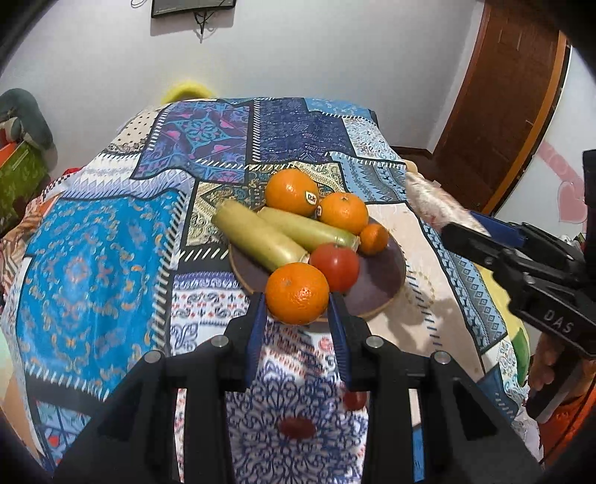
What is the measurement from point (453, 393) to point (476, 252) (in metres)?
0.089

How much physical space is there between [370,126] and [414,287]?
413 millimetres

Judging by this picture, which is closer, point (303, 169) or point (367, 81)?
point (303, 169)

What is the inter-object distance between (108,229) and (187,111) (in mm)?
327

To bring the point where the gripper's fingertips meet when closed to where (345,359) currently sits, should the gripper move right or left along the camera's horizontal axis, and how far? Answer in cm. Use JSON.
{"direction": "right", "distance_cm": 1.7}

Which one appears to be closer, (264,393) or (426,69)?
(264,393)

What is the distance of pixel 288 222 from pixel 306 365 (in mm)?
142

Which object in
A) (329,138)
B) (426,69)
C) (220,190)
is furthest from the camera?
(426,69)

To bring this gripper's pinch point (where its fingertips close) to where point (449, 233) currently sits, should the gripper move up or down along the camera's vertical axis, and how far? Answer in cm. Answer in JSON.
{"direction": "up", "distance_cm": 3.8}

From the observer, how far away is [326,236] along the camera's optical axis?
0.230 meters

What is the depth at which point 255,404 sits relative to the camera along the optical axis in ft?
0.481

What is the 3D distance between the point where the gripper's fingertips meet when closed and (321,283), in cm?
2.3

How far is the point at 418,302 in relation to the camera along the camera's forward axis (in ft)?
0.773

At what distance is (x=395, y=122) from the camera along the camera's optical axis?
61.29 inches

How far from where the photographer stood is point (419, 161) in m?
1.829

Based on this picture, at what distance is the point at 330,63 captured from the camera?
3.419 ft

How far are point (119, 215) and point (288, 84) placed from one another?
1.231 metres

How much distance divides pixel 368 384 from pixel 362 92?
1636mm

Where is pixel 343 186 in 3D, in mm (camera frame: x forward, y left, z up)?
(369, -74, 89)

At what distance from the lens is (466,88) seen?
1.237m

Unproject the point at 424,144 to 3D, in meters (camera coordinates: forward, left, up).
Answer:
(1.875, -1.238, 0.946)

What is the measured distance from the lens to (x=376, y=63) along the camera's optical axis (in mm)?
1097

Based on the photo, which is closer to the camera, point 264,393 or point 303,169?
point 264,393

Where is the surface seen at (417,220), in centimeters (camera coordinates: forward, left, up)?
(32.4, -18.5, 3.0)

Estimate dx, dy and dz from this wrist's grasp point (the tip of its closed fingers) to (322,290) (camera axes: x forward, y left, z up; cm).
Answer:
(-1.7, -1.2, 1.0)

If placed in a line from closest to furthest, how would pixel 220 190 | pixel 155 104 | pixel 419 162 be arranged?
pixel 220 190 → pixel 155 104 → pixel 419 162

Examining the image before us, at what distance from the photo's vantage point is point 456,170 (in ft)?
5.356
